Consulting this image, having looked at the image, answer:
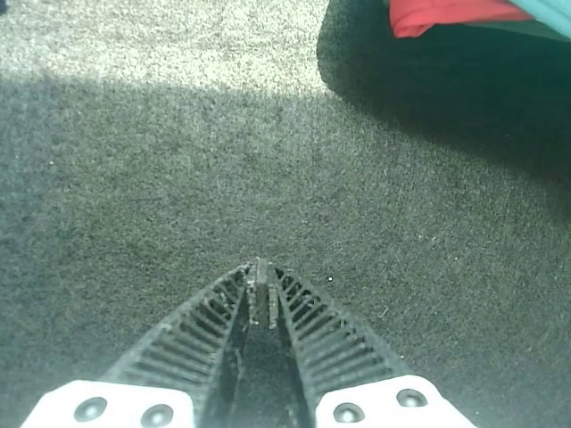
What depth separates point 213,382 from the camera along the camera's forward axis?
8.4cm

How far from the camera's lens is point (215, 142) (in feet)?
0.49

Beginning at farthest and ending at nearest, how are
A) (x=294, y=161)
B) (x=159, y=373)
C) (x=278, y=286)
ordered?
1. (x=294, y=161)
2. (x=278, y=286)
3. (x=159, y=373)

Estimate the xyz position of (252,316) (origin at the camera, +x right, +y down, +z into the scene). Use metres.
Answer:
(-0.013, 0.030, 0.119)

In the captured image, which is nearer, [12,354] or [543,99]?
[12,354]

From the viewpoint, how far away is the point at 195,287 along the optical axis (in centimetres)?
14.0

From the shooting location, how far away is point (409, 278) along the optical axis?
152mm

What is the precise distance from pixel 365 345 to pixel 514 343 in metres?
0.09

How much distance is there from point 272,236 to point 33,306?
82mm

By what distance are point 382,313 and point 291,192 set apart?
2.21 inches

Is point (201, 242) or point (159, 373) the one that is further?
point (201, 242)

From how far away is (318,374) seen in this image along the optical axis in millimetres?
86

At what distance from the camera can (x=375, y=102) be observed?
16.2 centimetres

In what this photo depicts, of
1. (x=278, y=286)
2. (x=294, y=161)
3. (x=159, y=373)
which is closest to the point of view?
(x=159, y=373)

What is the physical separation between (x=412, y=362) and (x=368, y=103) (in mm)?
100

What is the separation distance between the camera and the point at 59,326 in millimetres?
132

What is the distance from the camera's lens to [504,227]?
0.16m

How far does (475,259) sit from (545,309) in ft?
0.11

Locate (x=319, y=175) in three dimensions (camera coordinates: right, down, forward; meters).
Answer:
(0.010, -0.015, 0.154)

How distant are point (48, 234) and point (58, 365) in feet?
0.14

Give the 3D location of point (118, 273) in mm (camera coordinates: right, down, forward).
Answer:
(-60, 20, 137)

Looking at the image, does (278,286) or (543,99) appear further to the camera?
(543,99)

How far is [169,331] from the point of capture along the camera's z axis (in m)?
0.10
